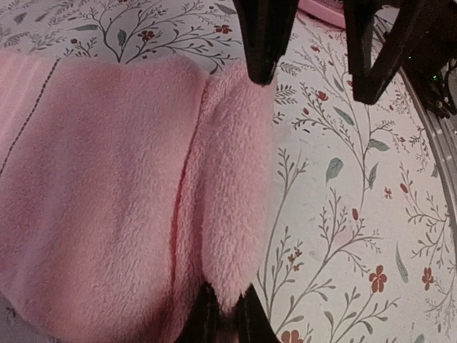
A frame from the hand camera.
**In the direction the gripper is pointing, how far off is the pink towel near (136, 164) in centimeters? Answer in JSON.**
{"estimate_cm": 4.3}

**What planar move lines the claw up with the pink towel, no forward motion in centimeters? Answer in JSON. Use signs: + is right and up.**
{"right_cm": -4.6, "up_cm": 3.9}

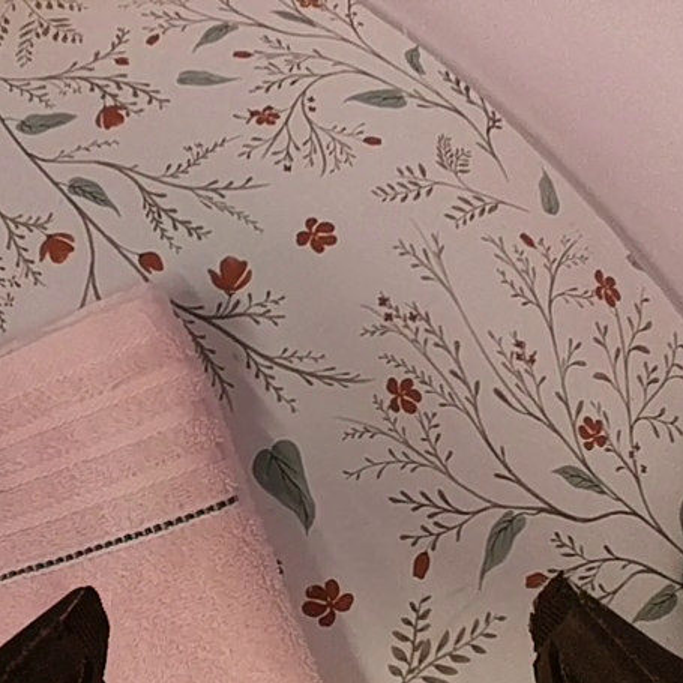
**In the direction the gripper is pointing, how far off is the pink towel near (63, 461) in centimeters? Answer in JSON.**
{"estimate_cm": 6.4}

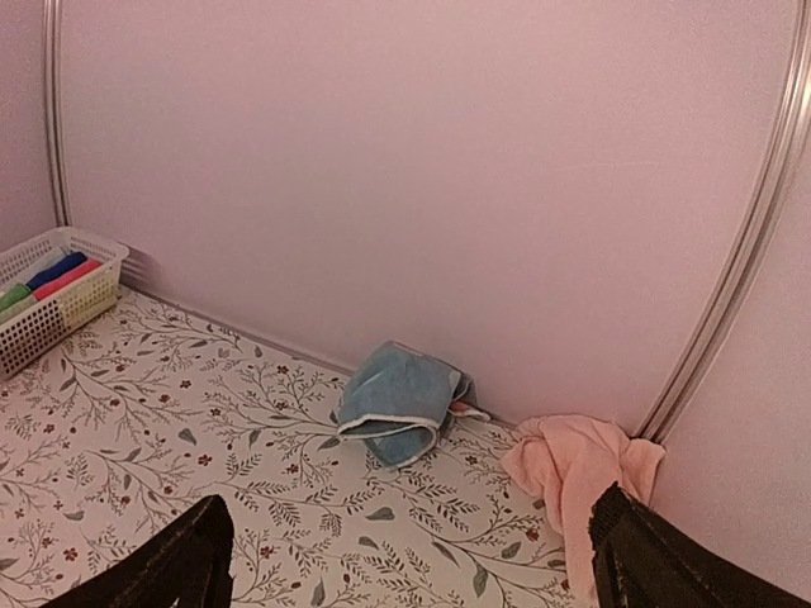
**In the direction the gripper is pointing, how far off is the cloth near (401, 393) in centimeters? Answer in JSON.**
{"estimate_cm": 35.8}

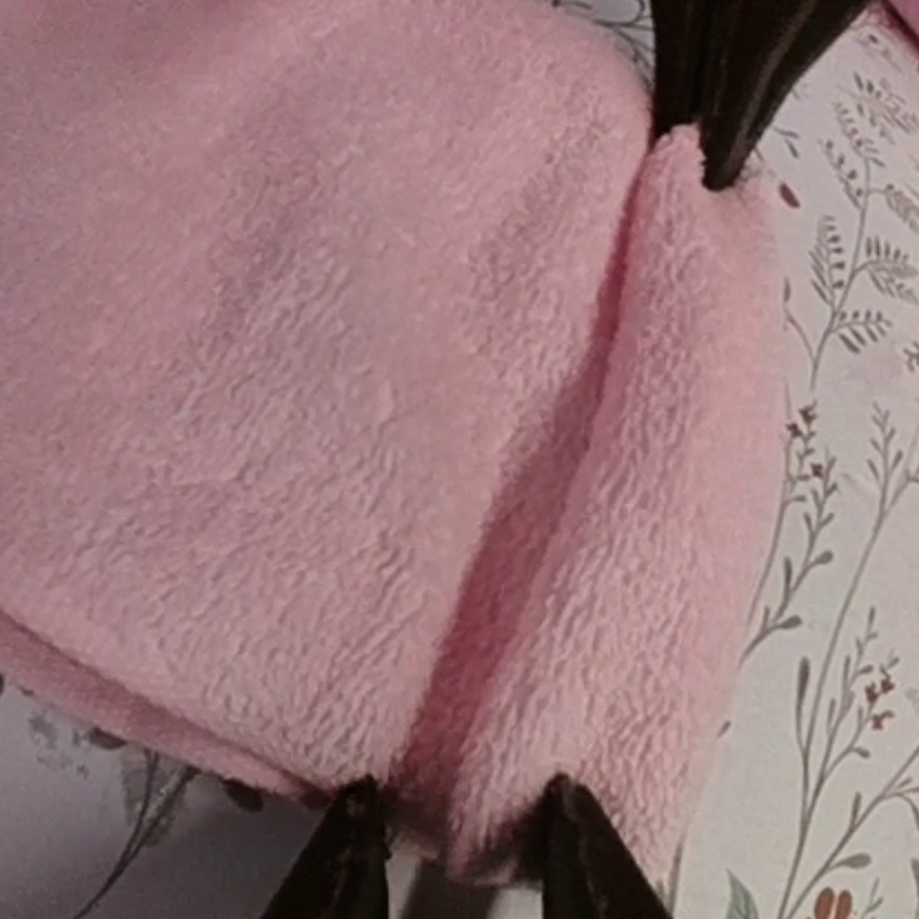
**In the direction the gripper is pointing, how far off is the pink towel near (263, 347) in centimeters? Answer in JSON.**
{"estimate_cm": 3.4}

